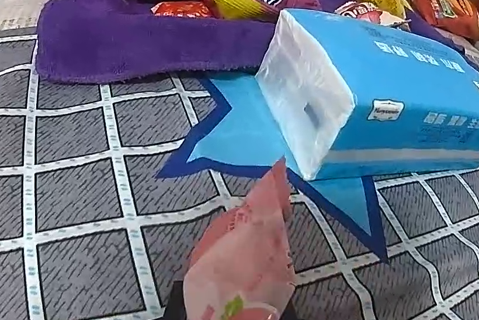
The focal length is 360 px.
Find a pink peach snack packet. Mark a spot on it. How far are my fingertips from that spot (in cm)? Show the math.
Where the fingertips would meet: at (227, 295), depth ≈ 13.1 cm
Pink peach snack packet: at (239, 281), depth ≈ 8.6 cm
Forward = object depth − fingertip depth = 8.6 − 13.1 = -4.5 cm
Right of the fingertips ≈ 0.3 cm
Down from the fingertips ≈ -1.5 cm
Total distance = √(forward² + right² + down²) = √((-4.5)² + 0.3² + (-1.5)²) = 4.8 cm
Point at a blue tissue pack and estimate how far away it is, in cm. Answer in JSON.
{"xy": [358, 96], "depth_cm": 13.6}
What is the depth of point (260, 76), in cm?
21.4
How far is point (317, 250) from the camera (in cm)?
15.1
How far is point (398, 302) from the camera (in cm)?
14.1
